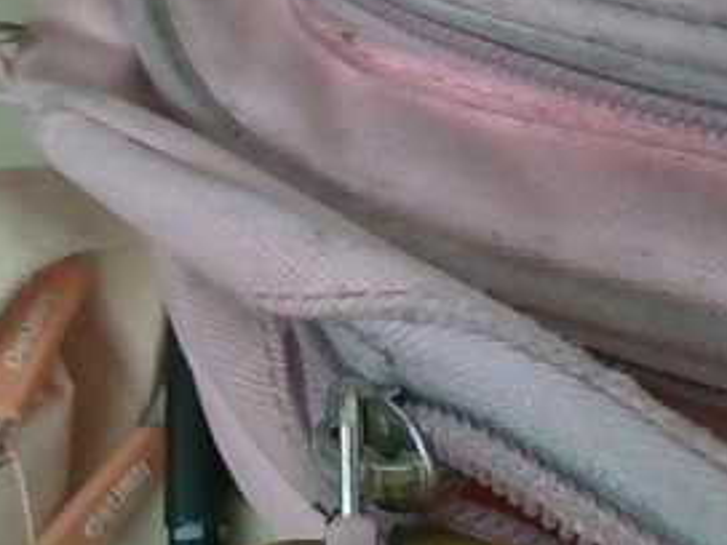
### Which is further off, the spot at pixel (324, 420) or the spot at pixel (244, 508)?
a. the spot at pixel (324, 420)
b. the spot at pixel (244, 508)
b

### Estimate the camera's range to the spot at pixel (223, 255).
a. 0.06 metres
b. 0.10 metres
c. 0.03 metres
b

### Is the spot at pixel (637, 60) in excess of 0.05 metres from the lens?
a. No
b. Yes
b

